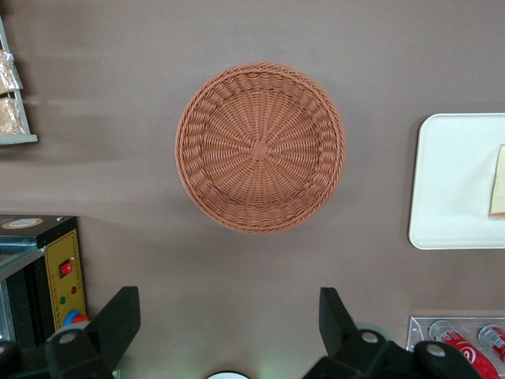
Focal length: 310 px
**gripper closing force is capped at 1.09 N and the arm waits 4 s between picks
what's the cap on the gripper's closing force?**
the closing force is capped at 1.09 N.

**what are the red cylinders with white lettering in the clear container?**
soda cans

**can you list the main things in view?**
basket, white tray, red cans, black and yellow machine, packaged food, gripper fingers

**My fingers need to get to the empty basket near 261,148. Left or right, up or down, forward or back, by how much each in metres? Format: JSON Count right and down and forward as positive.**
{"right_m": 0.03, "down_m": -0.07, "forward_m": 0.43}

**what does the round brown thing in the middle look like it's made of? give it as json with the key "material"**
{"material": "wicker"}

